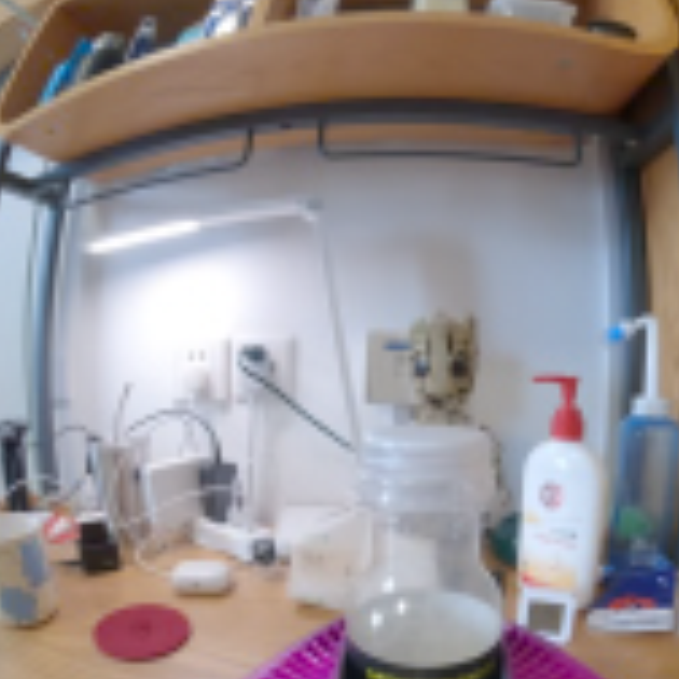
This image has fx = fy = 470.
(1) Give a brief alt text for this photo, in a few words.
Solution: Cluttered wooden desk beneath a shelf
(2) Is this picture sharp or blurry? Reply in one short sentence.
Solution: The picture is blurry, with little fine detail visible.
(3) I need to know if the point seen at 142,633 is closer than 70 centimeters to the camera.
Solution: Yes
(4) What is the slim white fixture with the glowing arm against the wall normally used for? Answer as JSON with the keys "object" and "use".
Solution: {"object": "desk lamp", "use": "lighting up a work area"}
